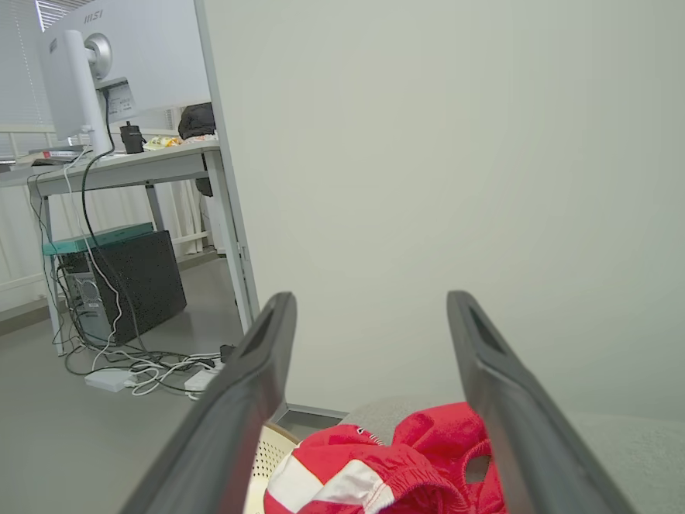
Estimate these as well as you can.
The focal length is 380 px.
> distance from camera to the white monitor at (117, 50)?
Somewhere near 127.6 centimeters.
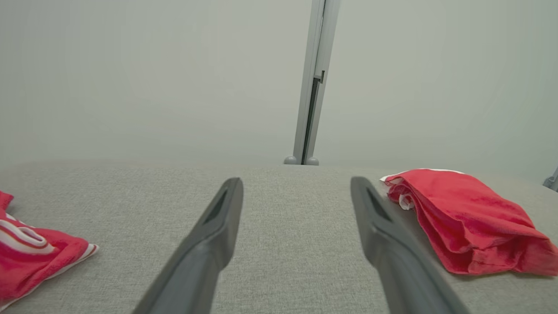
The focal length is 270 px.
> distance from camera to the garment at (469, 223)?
Somewhere near 26.7 centimeters.
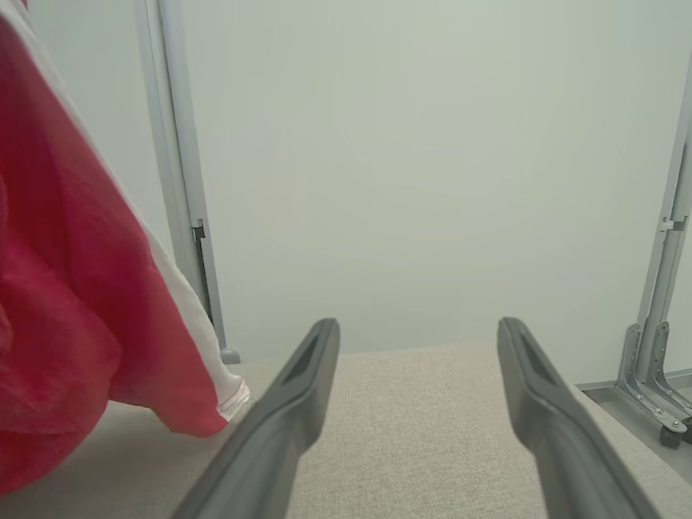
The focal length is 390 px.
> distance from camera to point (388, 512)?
Somewhere near 25.9 centimeters.
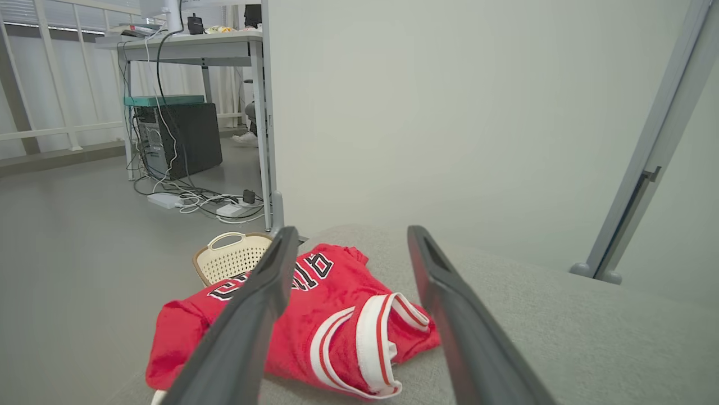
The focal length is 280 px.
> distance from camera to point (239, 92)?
Somewhere near 346.1 centimeters.
